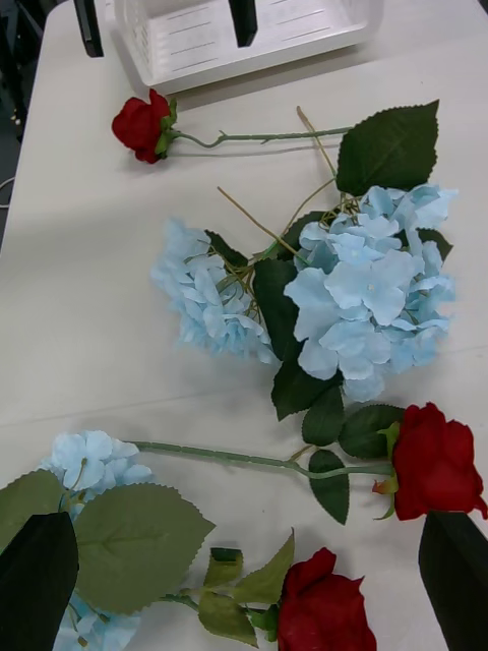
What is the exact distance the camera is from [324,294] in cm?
30.7

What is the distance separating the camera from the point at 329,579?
11.12 inches

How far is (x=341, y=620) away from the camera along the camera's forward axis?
0.257 meters

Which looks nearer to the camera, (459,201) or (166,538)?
(166,538)

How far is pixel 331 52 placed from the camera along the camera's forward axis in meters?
0.597

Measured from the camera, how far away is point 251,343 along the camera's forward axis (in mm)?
368

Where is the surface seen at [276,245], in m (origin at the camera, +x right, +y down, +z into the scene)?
(0.039, -0.085, 0.420)

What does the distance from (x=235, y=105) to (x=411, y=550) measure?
1.940ft

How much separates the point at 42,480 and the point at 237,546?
171 mm

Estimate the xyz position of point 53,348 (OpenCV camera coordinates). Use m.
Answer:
(-0.214, 0.025, 0.460)

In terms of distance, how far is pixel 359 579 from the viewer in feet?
0.933

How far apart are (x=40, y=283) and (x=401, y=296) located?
43.2cm

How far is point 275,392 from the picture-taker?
351 mm

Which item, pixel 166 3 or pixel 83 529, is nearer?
pixel 83 529

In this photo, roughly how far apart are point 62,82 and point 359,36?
1.668ft

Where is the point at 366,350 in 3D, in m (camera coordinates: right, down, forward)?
(0.100, 0.018, 0.313)

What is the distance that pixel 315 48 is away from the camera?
55.8 centimetres

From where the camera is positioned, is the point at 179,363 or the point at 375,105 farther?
the point at 375,105

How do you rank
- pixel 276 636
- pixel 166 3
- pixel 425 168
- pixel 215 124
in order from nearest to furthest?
pixel 276 636, pixel 425 168, pixel 215 124, pixel 166 3

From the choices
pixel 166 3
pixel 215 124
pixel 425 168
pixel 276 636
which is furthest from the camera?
pixel 166 3

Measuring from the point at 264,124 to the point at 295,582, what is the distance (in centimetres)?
54.0

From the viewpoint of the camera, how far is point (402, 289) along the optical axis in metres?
0.299

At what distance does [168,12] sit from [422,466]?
0.828 meters
